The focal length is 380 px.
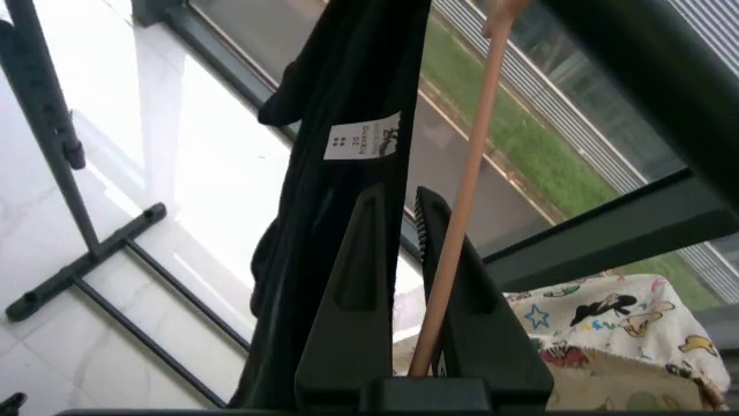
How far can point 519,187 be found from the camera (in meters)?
1.001

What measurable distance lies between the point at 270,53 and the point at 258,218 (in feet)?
1.788

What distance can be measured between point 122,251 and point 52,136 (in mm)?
521

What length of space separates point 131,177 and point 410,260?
0.885 meters

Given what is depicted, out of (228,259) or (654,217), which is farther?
(228,259)

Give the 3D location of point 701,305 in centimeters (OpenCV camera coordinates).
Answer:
(75.6, 22.7, 83.9)

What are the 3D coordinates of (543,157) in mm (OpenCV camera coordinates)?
(434, -120, 927)

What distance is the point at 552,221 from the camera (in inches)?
40.52

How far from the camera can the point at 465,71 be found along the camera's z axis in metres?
0.898

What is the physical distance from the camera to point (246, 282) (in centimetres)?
103.2

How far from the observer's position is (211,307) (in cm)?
97.2

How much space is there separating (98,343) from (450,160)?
99.8 centimetres

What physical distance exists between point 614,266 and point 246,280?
92.0 cm

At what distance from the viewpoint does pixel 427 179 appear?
1151 mm

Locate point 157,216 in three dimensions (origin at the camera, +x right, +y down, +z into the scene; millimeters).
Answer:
(-562, 28, 988)

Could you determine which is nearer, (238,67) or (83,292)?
(83,292)

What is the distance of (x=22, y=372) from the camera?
786 mm

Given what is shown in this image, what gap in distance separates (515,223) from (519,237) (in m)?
0.062

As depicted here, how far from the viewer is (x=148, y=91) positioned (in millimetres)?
1161

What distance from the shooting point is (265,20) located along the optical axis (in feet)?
3.776

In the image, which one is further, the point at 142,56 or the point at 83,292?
the point at 142,56
